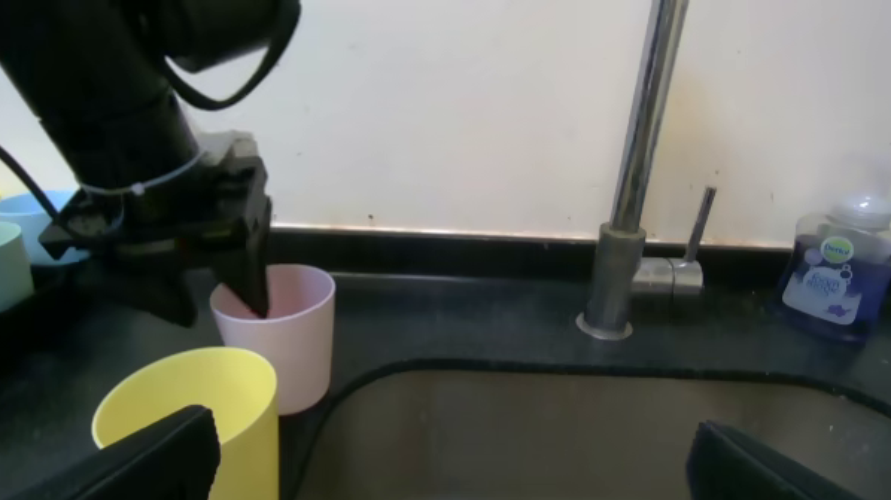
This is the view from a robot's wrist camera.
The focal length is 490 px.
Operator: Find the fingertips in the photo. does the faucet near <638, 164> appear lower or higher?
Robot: The faucet near <638, 164> is higher in the photo.
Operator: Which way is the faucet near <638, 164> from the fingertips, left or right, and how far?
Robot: Should be 5.1 in to the right.
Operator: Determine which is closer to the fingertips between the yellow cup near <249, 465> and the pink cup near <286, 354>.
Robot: The yellow cup, it's closer.
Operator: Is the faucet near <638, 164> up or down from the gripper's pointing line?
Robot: For pointing at the faucet near <638, 164>, the required vertical shift in the gripper frame is down.
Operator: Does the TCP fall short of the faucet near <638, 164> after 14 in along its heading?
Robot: no
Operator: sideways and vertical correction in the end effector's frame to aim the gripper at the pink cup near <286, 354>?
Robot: Go 4.3 in to the left and 4.4 in down.
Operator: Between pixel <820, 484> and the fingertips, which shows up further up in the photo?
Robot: The fingertips are further up in the photo.
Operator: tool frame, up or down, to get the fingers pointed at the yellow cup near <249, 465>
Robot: It's down in the gripper's frame.
